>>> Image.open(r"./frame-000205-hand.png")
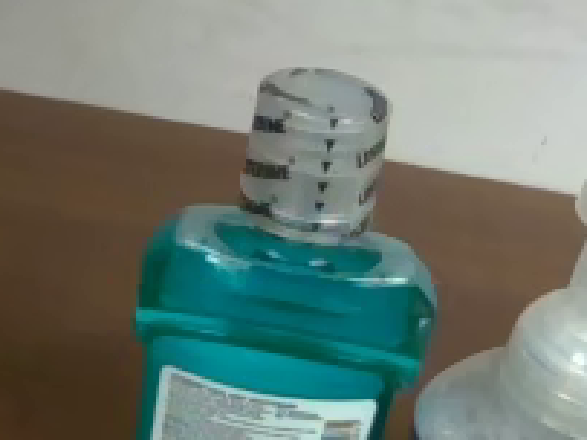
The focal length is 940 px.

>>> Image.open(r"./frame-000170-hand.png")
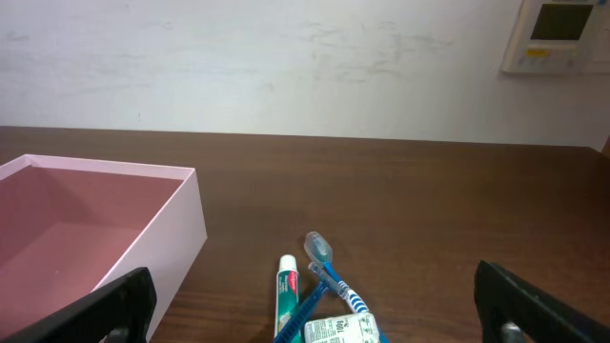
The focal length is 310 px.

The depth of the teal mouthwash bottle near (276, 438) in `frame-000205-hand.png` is 9.8 inches.
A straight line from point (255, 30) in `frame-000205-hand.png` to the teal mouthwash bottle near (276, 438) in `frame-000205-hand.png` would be 15.6 inches long.
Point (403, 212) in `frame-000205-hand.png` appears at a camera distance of 22.5 inches.
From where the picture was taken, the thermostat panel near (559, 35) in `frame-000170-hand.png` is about 20.4 inches away.
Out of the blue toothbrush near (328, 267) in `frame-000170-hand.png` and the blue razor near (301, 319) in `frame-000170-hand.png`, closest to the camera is the blue razor.
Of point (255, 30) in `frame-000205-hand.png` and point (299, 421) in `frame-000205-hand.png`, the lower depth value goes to point (299, 421) in `frame-000205-hand.png`.
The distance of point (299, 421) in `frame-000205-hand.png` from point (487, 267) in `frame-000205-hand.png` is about 11.8 inches.
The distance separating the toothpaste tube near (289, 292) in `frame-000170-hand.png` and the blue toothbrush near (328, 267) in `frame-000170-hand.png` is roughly 2.2 inches.
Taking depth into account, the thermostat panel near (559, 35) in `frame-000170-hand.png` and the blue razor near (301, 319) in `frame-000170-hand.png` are 24.4 inches apart.
